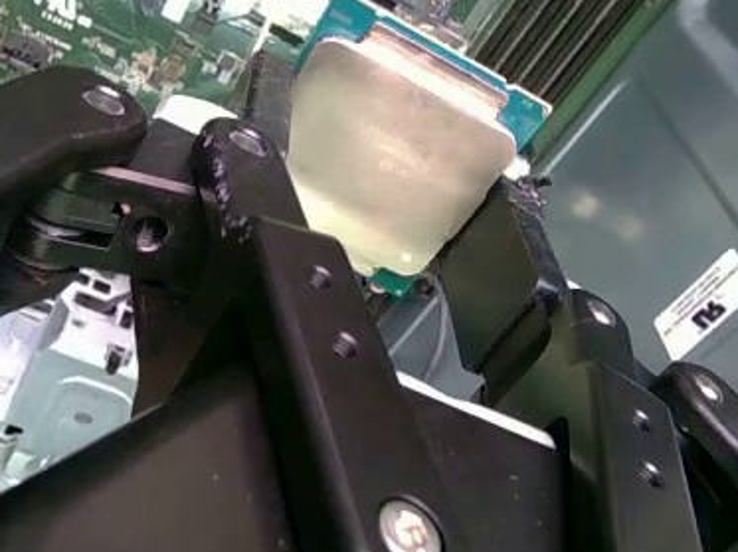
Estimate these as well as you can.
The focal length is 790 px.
Q: Which of the cpu seen at [396, 151] and point [475, 432] is at the front, depth-wise?
A: point [475, 432]
Q: Which of point [260, 396] and point [521, 305] is at the front, depth-wise?
A: point [260, 396]
Q: Which of point [576, 289] and point [313, 370] is at the front, depth-wise?
A: point [313, 370]
Q: Is point [703, 372] more than 30 centimeters from where the picture was taken? Answer yes or no.
A: no
Q: At what distance from the camera does point [396, 50] appear (cm)?
A: 13.5
Q: What's the spatial distance between the cpu seen at [396, 151] and point [260, 396] (cm)?
A: 7.5
Q: Find the real distance, not the image one, between point [576, 289] and point [521, 305]. Give it in cm.
A: 0.9
